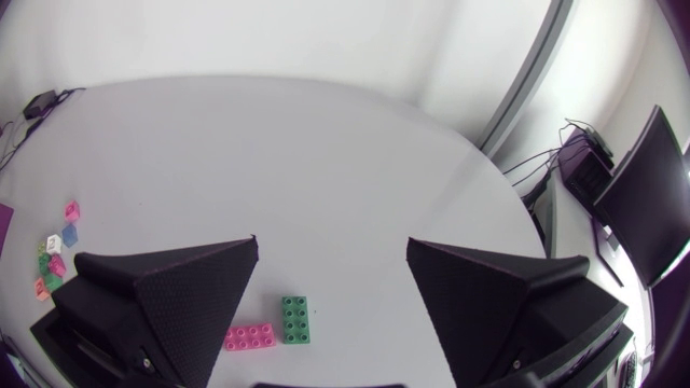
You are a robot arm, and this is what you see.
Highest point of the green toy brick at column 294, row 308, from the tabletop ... 1.0 inches.
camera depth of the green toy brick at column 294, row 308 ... 10.7 inches.
